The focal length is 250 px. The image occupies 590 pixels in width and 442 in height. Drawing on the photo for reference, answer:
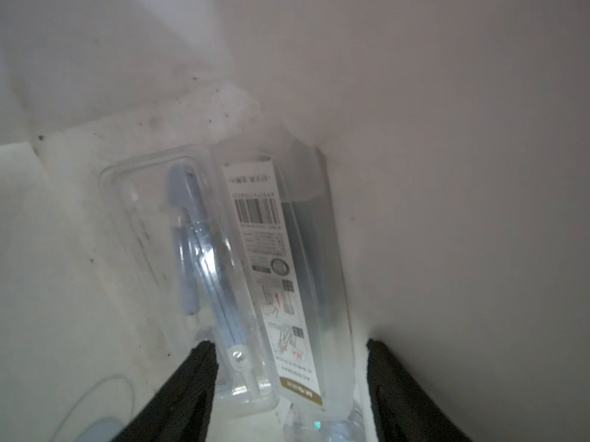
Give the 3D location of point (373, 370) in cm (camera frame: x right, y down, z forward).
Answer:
(2.8, 5.0, 9.0)

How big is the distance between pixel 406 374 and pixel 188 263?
0.098m

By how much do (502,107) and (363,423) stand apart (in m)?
0.128

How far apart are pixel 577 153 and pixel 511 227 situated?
18 millimetres

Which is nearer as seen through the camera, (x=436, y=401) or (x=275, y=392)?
(x=436, y=401)

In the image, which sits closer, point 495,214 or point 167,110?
point 495,214

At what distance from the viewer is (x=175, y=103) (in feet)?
0.298

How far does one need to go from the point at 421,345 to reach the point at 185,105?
0.383 ft

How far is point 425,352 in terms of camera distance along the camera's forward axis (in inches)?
3.49

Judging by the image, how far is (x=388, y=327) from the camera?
0.095m

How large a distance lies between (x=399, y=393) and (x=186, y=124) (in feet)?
0.354

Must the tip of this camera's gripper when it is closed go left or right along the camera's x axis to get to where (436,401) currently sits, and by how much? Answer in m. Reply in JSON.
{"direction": "right", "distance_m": 0.053}

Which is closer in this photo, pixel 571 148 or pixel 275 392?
pixel 571 148

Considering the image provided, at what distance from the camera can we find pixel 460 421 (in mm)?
90

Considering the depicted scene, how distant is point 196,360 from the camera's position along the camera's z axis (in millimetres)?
82

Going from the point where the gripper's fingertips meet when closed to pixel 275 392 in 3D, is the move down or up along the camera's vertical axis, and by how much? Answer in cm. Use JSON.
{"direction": "down", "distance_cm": 3.7}

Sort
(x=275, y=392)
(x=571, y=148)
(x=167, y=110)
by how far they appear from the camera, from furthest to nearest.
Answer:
(x=275, y=392), (x=167, y=110), (x=571, y=148)

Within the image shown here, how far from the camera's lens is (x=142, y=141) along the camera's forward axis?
100 millimetres

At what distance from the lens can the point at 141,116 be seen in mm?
97

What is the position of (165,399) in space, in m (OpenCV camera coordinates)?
(-0.035, 0.045, 0.067)

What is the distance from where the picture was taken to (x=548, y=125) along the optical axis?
0.048 meters

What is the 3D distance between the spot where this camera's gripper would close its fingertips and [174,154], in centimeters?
8.9

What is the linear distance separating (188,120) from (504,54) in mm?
91

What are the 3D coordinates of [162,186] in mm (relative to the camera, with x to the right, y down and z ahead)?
(-58, -14, 108)

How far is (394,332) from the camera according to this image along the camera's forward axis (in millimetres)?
94

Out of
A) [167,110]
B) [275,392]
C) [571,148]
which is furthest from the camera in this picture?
[275,392]

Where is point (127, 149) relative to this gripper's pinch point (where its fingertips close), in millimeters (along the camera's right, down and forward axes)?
(-70, -78, 7)
